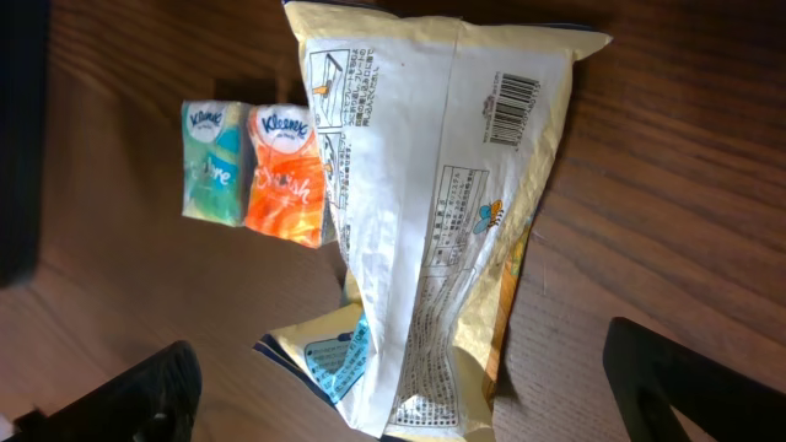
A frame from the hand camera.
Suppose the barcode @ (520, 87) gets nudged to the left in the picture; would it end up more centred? yes
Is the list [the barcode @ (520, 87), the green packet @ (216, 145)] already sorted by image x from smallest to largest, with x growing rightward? no
